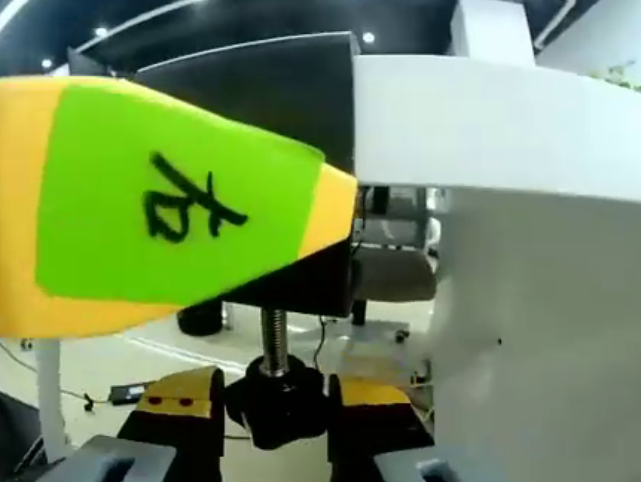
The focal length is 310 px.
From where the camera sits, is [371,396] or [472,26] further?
[472,26]

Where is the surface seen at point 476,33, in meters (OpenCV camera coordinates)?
(1.603, -1.950, 2.290)

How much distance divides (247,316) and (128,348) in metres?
0.650

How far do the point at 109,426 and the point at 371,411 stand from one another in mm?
1016

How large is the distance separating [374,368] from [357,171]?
3.954 feet

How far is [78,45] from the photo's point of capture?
2.781m

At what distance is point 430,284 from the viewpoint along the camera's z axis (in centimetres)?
93.7

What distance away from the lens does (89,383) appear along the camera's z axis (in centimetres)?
83.8

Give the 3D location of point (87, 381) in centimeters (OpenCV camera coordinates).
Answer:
(-83.9, 55.0, 84.1)

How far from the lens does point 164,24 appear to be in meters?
2.915

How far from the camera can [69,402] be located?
0.702 meters

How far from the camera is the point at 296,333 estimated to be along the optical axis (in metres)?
1.415

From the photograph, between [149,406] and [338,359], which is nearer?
[149,406]

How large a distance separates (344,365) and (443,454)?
3.879 feet

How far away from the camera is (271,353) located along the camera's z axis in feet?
0.318

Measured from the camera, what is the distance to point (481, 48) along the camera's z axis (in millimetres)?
2324

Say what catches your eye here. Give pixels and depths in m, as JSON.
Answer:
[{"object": "black knob", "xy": [275, 405], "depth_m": 0.092}, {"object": "threaded screw", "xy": [274, 335], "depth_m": 0.095}]

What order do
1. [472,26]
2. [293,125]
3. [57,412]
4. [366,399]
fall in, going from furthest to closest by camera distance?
1. [472,26]
2. [57,412]
3. [366,399]
4. [293,125]
